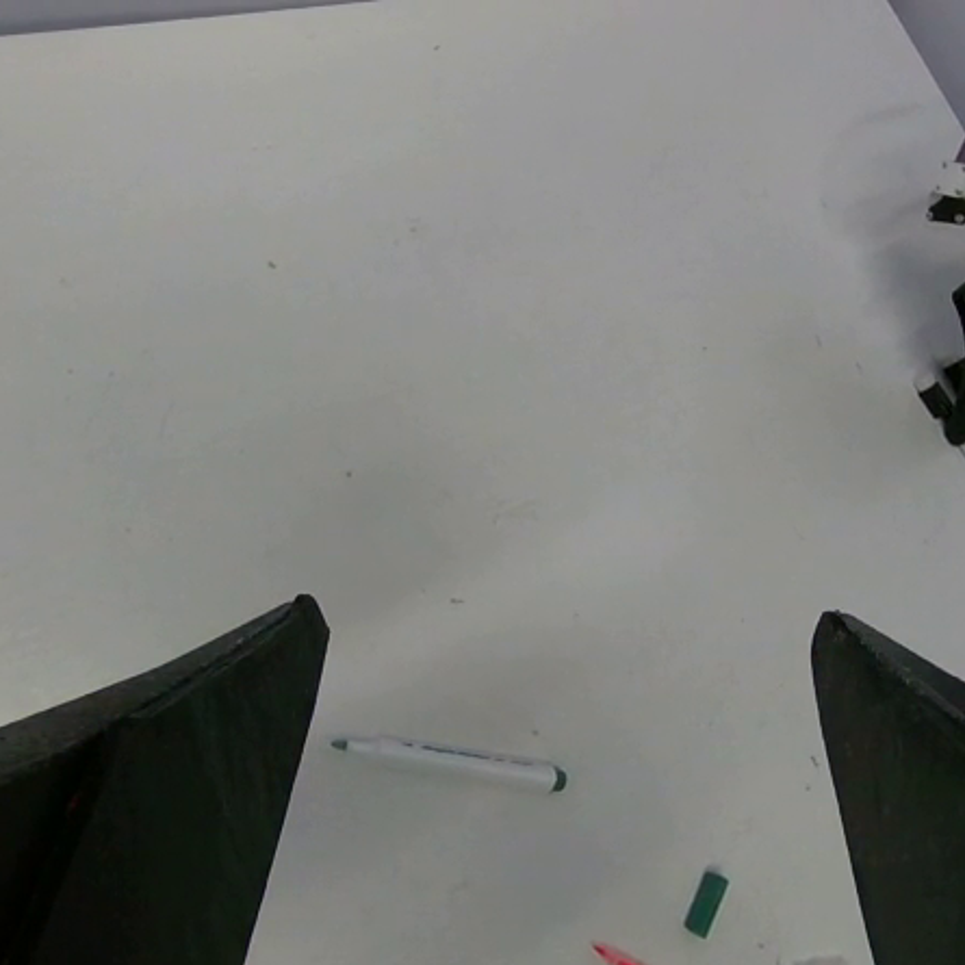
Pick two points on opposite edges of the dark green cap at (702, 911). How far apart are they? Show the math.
Physical span: about 3.1 cm
Endpoints: (694, 933), (718, 873)
Span in the image = sqrt((718 - 694)^2 + (933 - 873)^2) = 65 px
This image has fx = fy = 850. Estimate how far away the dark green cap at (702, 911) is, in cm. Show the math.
Distance from the camera = focal length * physical span / span in the image = 850 * 3.1 / 65 = 40.5 cm
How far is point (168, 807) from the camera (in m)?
0.097
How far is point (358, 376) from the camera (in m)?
0.434
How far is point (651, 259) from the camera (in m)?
0.540
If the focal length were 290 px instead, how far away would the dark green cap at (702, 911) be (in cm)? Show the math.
Distance from the camera = focal length * physical span / span in the image = 290 * 3.1 / 65 = 13.8 cm
